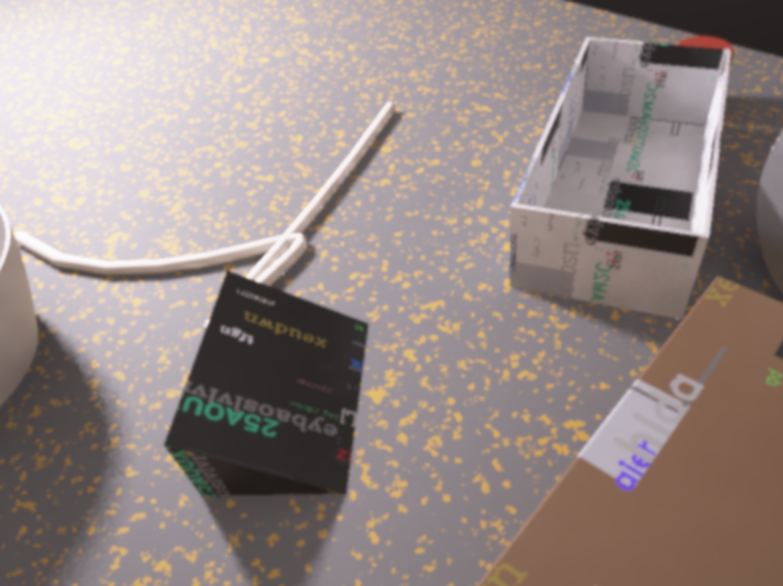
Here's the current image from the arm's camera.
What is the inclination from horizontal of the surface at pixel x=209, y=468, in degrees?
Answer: 90
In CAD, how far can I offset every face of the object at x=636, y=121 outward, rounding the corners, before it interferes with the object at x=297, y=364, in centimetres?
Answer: 6
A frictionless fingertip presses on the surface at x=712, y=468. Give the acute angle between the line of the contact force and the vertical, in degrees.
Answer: 0
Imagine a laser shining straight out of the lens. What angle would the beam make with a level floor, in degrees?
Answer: 43
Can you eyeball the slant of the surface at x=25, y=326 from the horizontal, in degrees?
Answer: 71
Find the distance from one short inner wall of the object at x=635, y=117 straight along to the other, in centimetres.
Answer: 15
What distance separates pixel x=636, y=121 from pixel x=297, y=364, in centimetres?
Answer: 24
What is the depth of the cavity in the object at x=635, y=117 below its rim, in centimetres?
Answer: 4
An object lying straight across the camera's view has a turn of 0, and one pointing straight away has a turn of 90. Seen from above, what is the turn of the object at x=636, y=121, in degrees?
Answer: 67
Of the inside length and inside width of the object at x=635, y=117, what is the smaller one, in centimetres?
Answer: 7
